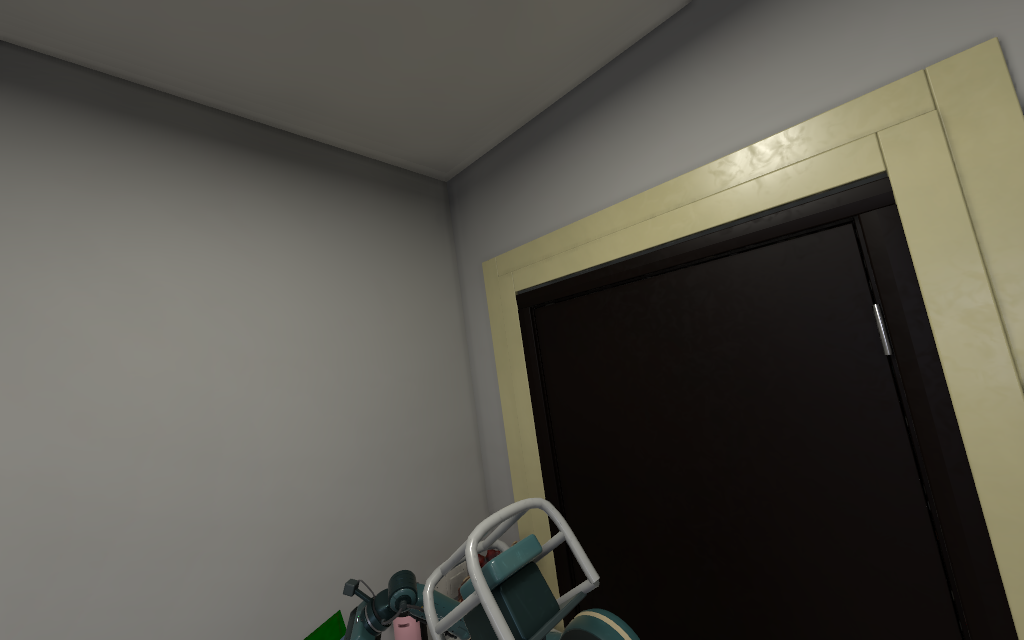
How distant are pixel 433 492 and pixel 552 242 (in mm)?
902

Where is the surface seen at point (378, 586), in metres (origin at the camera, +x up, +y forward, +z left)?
(-0.756, 1.046, 0.379)

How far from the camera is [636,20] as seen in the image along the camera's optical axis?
35.23 inches

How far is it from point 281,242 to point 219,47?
1.449 ft

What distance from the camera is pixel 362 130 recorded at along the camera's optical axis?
114.2 centimetres

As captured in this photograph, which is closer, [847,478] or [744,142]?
[847,478]

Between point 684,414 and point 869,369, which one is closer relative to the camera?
point 869,369

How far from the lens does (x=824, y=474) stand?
71.2cm

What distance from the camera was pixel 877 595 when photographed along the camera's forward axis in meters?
0.664

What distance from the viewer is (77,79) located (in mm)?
800

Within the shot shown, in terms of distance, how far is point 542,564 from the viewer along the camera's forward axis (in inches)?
46.24

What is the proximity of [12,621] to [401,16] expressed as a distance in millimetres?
1329

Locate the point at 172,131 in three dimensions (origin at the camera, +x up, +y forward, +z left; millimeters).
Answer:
(461, 902, 831)

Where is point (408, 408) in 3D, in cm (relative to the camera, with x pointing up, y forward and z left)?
(-29.1, 121.3, 34.1)

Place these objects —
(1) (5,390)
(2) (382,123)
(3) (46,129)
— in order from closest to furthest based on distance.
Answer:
(1) (5,390)
(3) (46,129)
(2) (382,123)

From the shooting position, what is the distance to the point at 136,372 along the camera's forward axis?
2.565ft

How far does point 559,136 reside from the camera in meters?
1.129

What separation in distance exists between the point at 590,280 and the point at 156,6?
108.7 centimetres

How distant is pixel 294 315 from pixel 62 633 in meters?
0.705

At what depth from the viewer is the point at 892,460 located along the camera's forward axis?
649 mm

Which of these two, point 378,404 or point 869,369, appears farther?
point 378,404

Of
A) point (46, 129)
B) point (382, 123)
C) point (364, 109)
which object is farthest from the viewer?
point (382, 123)

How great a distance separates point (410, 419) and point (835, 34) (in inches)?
54.27
